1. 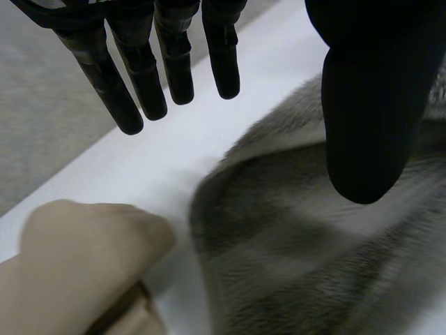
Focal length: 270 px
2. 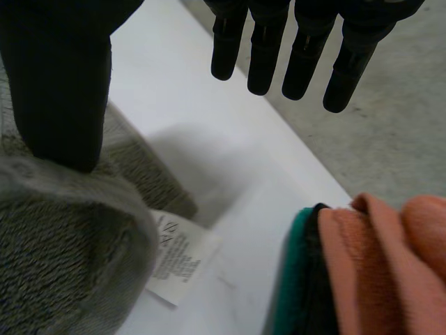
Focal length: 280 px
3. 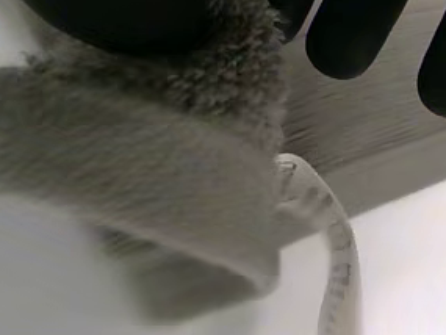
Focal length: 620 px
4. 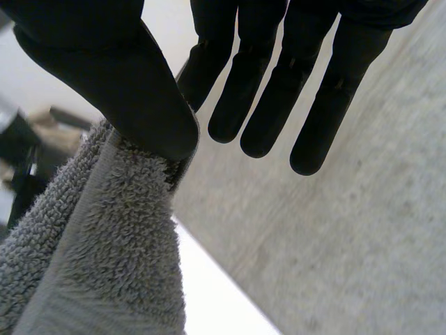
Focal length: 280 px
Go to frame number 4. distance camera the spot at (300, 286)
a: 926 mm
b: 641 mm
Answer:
b
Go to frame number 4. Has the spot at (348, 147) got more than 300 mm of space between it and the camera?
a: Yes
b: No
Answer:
a
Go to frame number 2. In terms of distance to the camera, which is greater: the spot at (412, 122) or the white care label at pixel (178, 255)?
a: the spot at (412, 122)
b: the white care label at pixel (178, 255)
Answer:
a
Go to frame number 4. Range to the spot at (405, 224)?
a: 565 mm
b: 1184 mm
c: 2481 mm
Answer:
a
